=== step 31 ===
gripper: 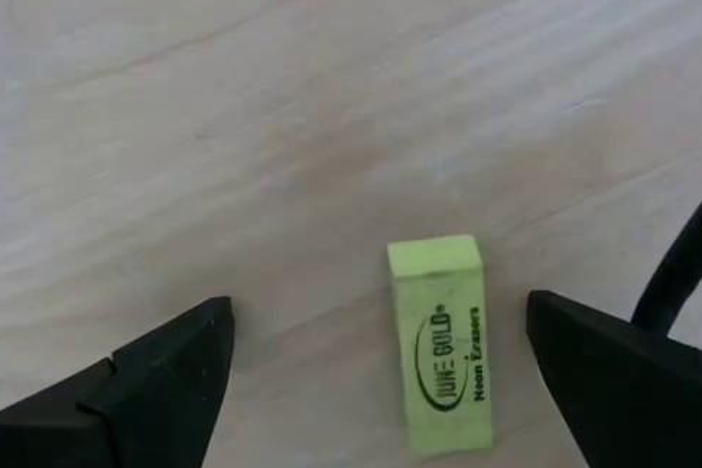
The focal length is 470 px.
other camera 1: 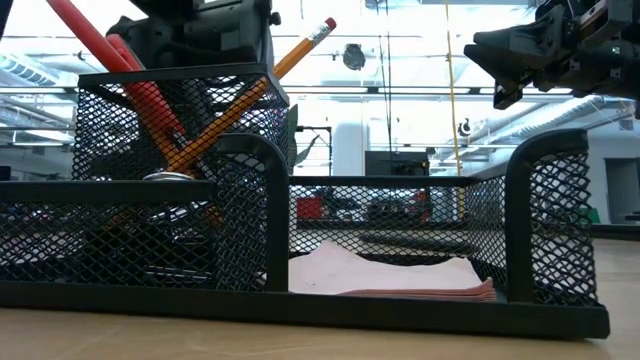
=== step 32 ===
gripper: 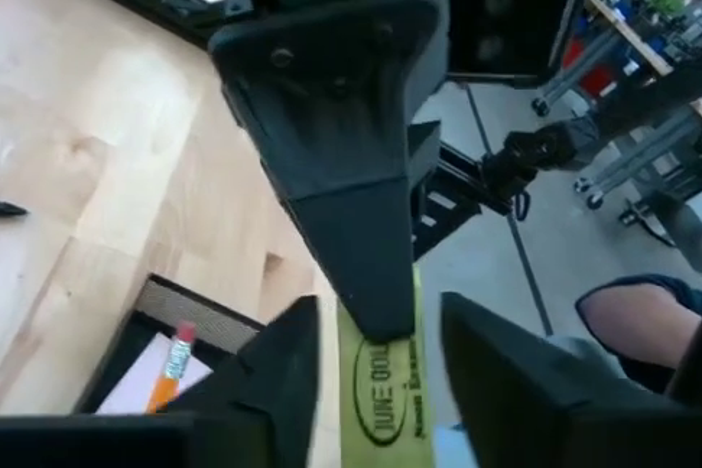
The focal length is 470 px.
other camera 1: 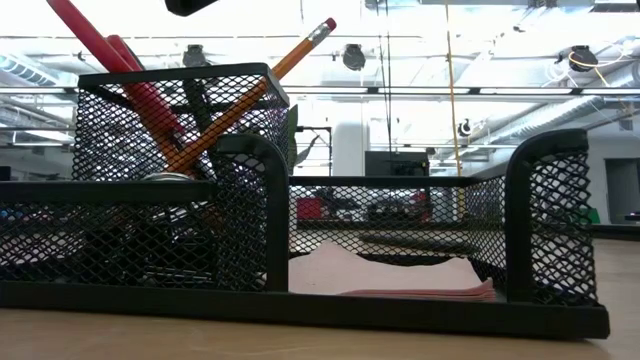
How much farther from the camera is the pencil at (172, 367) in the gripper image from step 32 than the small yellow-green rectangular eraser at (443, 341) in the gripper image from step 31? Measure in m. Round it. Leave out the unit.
0.06
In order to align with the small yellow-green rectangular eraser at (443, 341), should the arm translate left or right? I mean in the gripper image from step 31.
right
